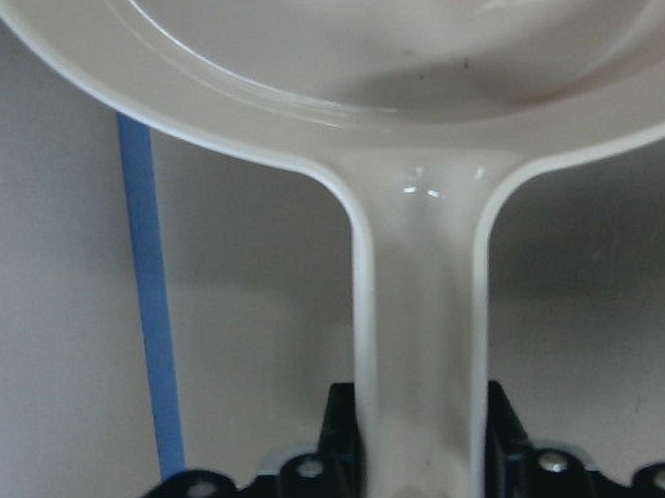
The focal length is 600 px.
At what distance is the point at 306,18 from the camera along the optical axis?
18.5 centimetres

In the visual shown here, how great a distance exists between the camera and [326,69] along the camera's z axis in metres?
0.188

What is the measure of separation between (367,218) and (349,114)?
5.8cm

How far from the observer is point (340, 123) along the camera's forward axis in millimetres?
181

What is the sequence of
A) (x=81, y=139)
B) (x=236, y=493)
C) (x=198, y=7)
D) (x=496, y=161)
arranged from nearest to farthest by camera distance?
(x=236, y=493) → (x=496, y=161) → (x=198, y=7) → (x=81, y=139)

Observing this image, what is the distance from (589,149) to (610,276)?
3.46 inches

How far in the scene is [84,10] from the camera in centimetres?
16.1

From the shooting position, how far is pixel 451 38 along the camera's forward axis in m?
0.186

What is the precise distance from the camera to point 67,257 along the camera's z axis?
0.695ft

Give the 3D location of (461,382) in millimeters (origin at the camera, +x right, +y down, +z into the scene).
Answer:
(30, 31, 140)

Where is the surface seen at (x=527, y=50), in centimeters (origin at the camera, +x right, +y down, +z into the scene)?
(6.0, -6.1, 18.4)

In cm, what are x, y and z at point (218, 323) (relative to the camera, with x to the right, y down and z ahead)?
(-4.0, 2.6, 21.6)

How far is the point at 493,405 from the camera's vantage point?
13.3 centimetres

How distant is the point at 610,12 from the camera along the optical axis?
0.175m

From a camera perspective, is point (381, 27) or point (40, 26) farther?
point (381, 27)

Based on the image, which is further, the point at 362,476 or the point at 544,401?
the point at 544,401

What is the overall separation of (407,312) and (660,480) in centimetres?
6.3

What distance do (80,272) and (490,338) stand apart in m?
0.145

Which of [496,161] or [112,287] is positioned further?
[112,287]

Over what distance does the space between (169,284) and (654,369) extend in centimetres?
17.8

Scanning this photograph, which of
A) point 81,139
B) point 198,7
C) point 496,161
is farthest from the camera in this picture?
point 81,139

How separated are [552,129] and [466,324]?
57mm

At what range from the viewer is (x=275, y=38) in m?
0.185
